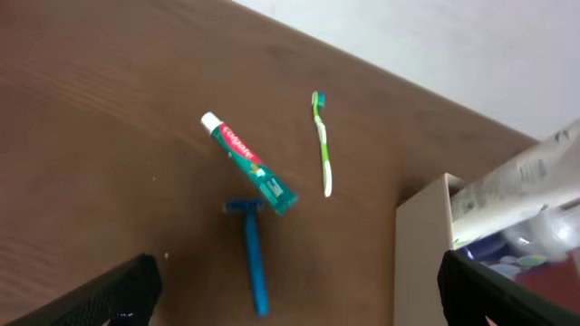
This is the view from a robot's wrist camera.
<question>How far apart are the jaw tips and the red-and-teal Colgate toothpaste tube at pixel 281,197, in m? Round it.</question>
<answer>That's about 0.23 meters.</answer>
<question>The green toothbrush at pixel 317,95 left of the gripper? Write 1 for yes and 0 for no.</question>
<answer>0</answer>
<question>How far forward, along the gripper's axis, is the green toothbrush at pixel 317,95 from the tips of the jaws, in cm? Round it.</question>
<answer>About 38 centimeters.</answer>
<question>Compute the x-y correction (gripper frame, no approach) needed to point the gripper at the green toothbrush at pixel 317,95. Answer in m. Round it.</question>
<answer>It's 0.04 meters right and 0.03 meters down.</answer>
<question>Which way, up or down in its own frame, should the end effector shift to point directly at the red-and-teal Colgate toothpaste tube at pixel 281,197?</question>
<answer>The gripper should go down.</answer>
